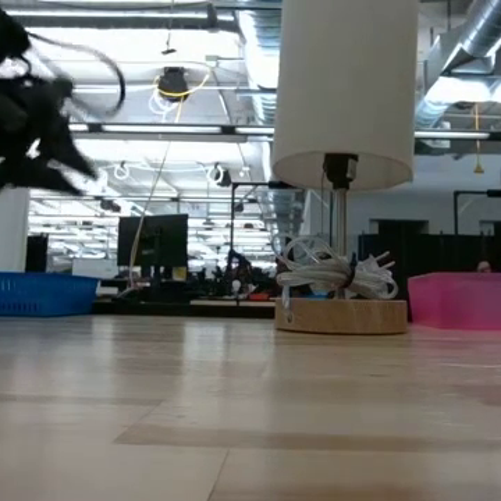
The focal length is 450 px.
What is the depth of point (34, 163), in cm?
54.7
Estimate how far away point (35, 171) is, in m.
0.542
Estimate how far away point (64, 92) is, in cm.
47.5
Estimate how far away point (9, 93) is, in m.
0.510
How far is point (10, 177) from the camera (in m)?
0.534
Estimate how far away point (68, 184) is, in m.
0.563
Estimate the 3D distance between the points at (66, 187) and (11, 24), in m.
0.188
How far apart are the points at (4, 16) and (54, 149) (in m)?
0.162
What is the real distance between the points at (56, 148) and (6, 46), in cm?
13.2
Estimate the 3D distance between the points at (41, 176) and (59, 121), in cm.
7.7
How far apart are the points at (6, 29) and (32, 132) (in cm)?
12.2
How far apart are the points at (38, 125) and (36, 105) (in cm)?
2.4
